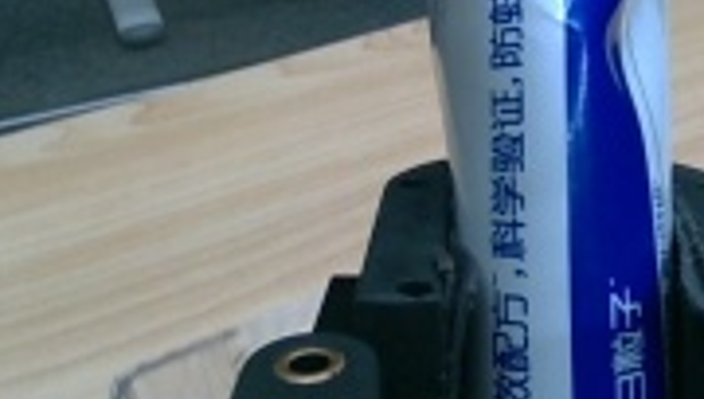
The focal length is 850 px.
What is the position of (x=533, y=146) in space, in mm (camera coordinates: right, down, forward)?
(18, -5, 82)

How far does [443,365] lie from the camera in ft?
0.258

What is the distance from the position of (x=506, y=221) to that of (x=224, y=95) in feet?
1.143

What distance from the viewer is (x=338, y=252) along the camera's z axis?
0.362m

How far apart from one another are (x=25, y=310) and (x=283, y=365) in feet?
0.976

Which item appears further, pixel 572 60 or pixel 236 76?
pixel 236 76

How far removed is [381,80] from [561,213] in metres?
0.352

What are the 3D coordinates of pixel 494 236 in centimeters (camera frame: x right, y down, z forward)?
(1.4, 0.4, 8.4)

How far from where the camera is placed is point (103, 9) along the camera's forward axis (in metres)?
1.482

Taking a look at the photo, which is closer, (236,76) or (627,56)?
(627,56)

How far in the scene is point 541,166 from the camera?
82mm

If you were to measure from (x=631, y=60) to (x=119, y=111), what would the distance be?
358 mm

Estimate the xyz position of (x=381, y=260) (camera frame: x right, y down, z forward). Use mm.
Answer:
(3, 6, 84)

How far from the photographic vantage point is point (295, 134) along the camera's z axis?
40.4 cm

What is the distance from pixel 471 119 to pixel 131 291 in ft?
0.943

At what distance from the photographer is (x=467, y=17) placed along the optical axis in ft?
0.274

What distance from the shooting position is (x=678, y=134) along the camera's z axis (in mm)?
404

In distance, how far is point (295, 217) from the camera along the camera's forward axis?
37.4 centimetres

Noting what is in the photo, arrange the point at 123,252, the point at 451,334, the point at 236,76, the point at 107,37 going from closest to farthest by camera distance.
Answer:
the point at 451,334 < the point at 123,252 < the point at 236,76 < the point at 107,37

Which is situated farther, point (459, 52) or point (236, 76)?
point (236, 76)

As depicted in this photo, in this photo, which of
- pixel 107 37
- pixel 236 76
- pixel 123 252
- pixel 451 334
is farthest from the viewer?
pixel 107 37

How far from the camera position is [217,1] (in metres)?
1.497

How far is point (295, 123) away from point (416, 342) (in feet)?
1.102
